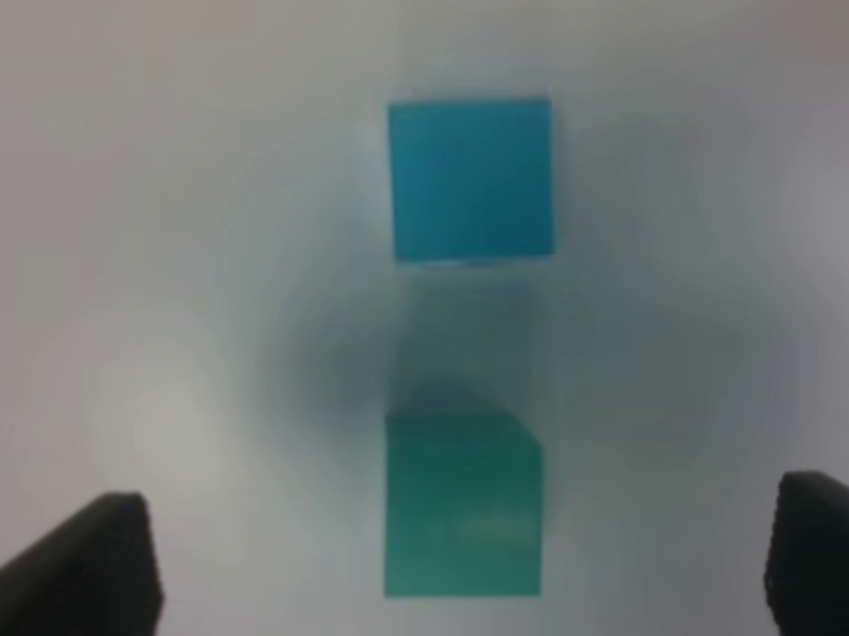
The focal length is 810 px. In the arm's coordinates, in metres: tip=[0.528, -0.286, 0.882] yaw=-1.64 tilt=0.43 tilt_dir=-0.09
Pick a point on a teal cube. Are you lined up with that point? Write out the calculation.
Teal cube: pixel (462, 502)
Going straight down, the gripper lands at: (424, 453)
Offset right in the picture: about 0.009 m
Offset up in the picture: about -0.011 m
Picture right, in the arm's axes = (cos(yaw), sin(yaw)) = (cos(-1.64), sin(-1.64)) = (-0.069, -0.998)
Picture up, in the arm's axes = (-sin(yaw), cos(yaw)) = (0.998, -0.069)
Move = offset right * picture right + offset up * picture up = 0.009 * (-0.069, -0.998) + (-0.011) * (0.998, -0.069) = (-0.012, -0.008) m
Target = tip + move = (0.528, -0.286) + (-0.012, -0.008) = (0.516, -0.294) m
Distance to move = sqrt((-0.012)^2 + (-0.008)^2) = 0.014 m
Lined up (within 0.02 m)? 0.014 < 0.02, so yes
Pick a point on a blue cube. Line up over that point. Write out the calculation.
Blue cube: pixel (471, 179)
Going straight down, the gripper lands at: (424, 453)
Offset right in the picture: about 0.011 m
Offset up in the picture: about 0.064 m
Picture right, in the arm's axes = (cos(yaw), sin(yaw)) = (cos(-1.64), sin(-1.64)) = (-0.069, -0.998)
Picture up, in the arm's axes = (-sin(yaw), cos(yaw)) = (0.998, -0.069)
Move = offset right * picture right + offset up * picture up = 0.011 * (-0.069, -0.998) + 0.064 * (0.998, -0.069) = (0.063, -0.015) m
Target = tip + move = (0.528, -0.286) + (0.063, -0.015) = (0.591, -0.301) m
Distance to move = sqrt(0.063^2 + (-0.015)^2) = 0.065 m
Lined up already (within 0.02 m)? 0.065 >= 0.02, so no
